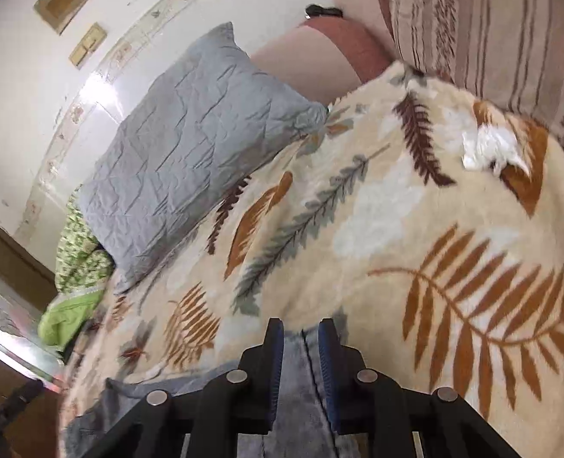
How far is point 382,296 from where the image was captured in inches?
7.51

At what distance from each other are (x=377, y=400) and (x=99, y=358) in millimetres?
682

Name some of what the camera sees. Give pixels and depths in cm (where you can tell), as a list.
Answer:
- white crumpled scrap (486, 150): 18.0 cm
- grey quilted pillow (193, 146): 48.6 cm
- striped cushion (520, 34)
- pants (299, 416): 14.0 cm

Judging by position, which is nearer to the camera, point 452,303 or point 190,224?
point 452,303

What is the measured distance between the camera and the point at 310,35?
0.52 metres

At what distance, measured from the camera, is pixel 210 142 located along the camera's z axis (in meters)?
0.47

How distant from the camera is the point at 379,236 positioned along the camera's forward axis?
9.12 inches

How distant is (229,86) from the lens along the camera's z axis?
46.2 cm

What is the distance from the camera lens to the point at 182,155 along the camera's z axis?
494 millimetres

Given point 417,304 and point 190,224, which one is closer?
point 417,304

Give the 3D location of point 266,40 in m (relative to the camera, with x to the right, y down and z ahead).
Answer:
(-0.061, -0.624, 0.704)

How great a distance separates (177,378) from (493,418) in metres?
0.31

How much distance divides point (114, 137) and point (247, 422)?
2.402 feet

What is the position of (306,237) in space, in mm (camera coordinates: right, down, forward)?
(28, 9, 304)

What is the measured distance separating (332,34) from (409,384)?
688mm

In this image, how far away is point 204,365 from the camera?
25.5cm

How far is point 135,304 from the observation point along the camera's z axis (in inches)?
20.20

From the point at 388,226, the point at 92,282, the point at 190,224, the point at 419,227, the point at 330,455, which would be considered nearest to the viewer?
the point at 330,455
